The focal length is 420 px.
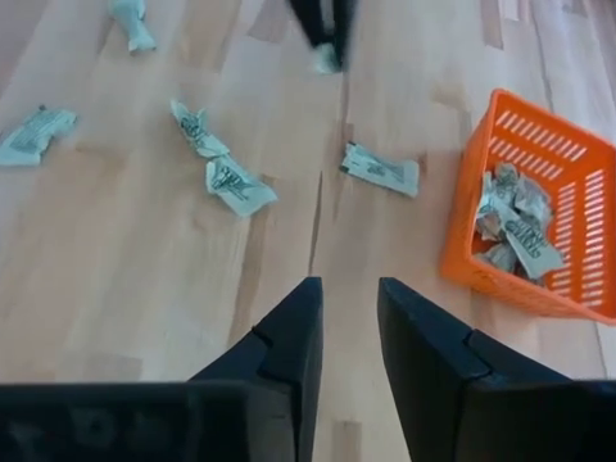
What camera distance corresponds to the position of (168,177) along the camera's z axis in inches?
11.14

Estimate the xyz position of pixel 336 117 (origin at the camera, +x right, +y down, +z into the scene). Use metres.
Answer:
(0.023, -0.091, 0.335)

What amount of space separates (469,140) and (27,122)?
0.320 m

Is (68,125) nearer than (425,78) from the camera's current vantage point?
Yes

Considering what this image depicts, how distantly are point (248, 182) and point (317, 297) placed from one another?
20.2 centimetres

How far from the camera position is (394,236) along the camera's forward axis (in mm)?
305

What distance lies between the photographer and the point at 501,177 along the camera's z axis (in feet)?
1.102

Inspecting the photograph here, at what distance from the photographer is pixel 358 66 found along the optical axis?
1.193ft

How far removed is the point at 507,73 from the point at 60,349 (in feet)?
1.429

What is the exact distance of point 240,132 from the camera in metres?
0.309

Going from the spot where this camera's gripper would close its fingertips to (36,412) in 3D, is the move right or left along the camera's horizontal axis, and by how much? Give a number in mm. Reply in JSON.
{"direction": "left", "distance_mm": 37}

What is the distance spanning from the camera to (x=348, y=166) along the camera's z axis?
0.315 meters

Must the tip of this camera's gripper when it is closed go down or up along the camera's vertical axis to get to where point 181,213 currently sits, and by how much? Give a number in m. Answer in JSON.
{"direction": "up", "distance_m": 0.029}

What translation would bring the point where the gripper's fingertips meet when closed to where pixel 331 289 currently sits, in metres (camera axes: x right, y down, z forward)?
(0.002, 0.021, 0.169)

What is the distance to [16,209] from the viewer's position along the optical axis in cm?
25.2

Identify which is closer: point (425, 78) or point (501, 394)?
point (501, 394)

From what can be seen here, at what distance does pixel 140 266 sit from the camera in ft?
0.842

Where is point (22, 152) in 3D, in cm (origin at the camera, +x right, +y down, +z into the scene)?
(-17.5, -4.8, 25.9)

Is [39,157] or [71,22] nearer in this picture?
[39,157]

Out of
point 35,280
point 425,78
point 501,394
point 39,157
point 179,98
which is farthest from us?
point 425,78

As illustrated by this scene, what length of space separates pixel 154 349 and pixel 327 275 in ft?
0.378

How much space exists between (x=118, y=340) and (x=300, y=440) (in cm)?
20.2

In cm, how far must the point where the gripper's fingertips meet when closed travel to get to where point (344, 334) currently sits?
16.7

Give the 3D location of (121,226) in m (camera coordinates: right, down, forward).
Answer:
(-0.116, -0.003, 0.263)

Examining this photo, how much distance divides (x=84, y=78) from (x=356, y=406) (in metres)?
0.287

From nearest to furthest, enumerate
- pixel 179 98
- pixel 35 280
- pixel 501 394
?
pixel 501 394 < pixel 35 280 < pixel 179 98

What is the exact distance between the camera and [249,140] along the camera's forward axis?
0.309 m
